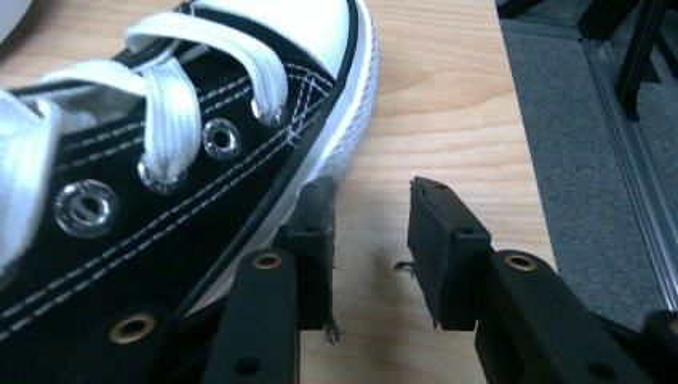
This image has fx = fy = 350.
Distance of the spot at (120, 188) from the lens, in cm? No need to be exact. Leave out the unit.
7

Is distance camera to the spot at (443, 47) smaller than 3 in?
No

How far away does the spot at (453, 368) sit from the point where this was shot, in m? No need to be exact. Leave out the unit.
0.11

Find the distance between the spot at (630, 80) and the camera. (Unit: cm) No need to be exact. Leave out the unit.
98

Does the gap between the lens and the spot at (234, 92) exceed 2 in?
Yes

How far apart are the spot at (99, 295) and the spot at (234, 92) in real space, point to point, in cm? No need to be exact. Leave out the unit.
6

